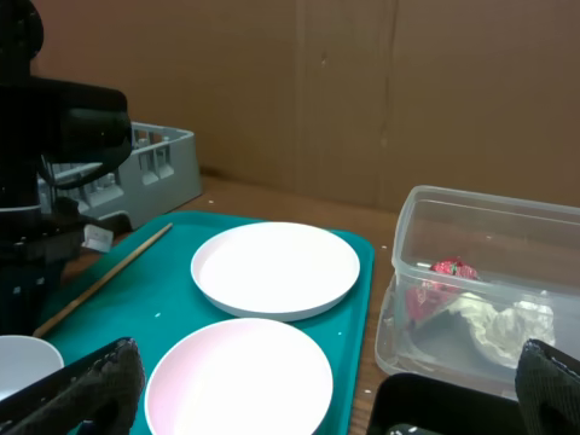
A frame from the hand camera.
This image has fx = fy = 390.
the chopstick lateral offset: Left 25.6 centimetres.
the red wrapper lateral offset: Right 7.7 centimetres.
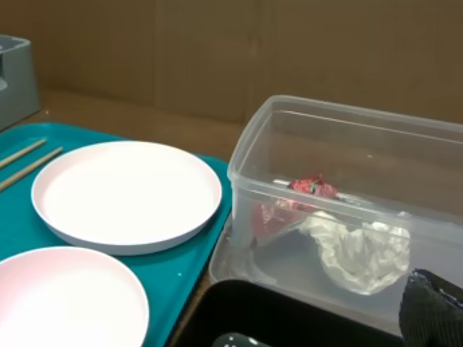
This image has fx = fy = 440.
the large white plate at pixel column 128, row 193 lateral offset: Left 6.6 centimetres.
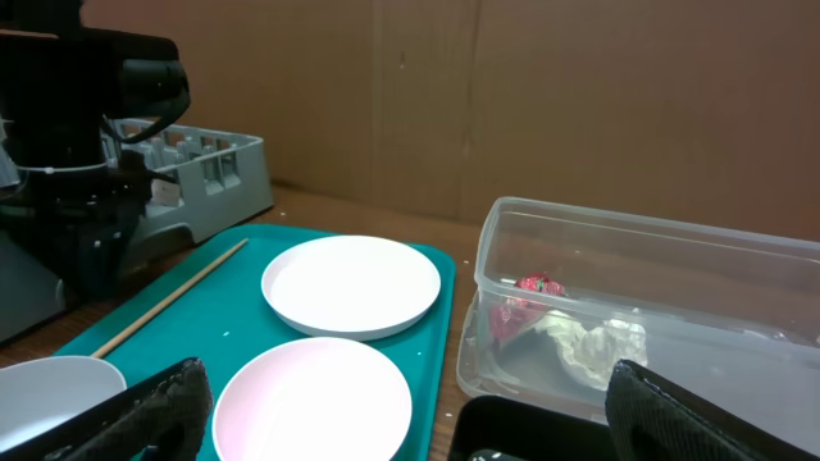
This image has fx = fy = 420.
the large white plate at pixel column 351, row 286 lateral offset: Left 6.1 centimetres.
